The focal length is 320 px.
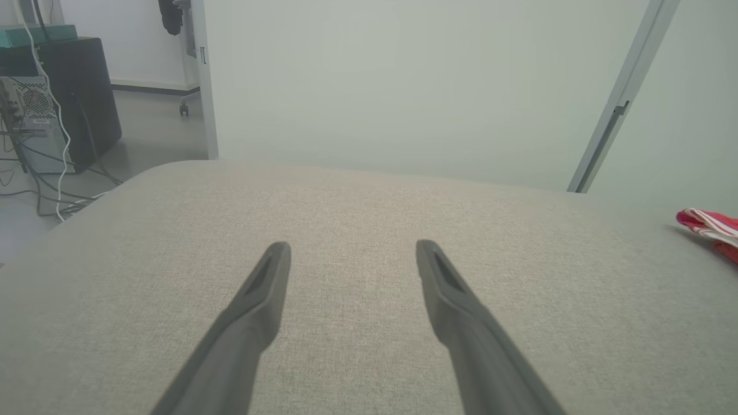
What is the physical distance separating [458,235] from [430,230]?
0.031 meters

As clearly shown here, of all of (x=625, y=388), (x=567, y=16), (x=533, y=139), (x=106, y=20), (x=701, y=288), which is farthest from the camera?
(x=106, y=20)

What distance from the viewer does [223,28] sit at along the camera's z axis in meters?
0.617

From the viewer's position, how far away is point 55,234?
312 mm

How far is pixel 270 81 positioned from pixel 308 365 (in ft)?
2.028

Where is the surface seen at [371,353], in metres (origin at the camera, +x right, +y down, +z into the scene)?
(0.002, 0.106, 0.232)

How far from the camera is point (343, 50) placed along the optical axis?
2.152 ft

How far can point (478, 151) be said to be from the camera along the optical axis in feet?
2.654

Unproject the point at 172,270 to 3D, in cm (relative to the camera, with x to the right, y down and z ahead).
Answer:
(-17.5, 5.6, 27.7)

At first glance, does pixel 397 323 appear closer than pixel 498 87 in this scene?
Yes

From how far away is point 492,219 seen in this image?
409 millimetres

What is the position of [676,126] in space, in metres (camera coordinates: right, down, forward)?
(0.779, -0.205, 0.801)

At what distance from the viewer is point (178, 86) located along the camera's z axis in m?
2.403

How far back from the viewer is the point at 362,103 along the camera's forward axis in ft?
2.367

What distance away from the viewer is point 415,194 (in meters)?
0.450

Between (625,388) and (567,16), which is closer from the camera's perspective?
(625,388)

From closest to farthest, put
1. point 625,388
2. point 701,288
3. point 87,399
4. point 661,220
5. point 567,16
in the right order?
1. point 87,399
2. point 625,388
3. point 701,288
4. point 661,220
5. point 567,16

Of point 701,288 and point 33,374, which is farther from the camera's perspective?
point 701,288

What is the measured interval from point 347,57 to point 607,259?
0.572 metres

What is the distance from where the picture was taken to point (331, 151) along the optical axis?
2.558 feet

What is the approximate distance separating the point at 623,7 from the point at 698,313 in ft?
2.194

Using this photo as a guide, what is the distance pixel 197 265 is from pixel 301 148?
0.522 metres

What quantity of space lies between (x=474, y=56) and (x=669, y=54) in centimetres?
46.3
